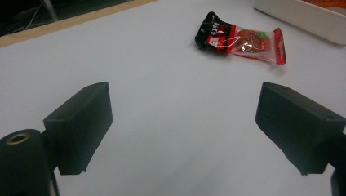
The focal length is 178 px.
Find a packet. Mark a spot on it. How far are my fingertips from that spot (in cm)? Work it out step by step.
Where the fingertips would meet: at (180, 90), depth ≈ 10.8 cm
Packet: at (240, 37), depth ≈ 31.4 cm
Forward = object depth - fingertip depth = 31.4 - 10.8 = 20.6 cm
Right of the fingertips ≈ 11.5 cm
Down from the fingertips ≈ -10.3 cm
Total distance = √(forward² + right² + down²) = √(20.6² + 11.5² + (-10.3)²) = 25.7 cm
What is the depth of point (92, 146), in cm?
7.5
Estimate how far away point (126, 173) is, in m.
0.18
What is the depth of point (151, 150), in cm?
19.6
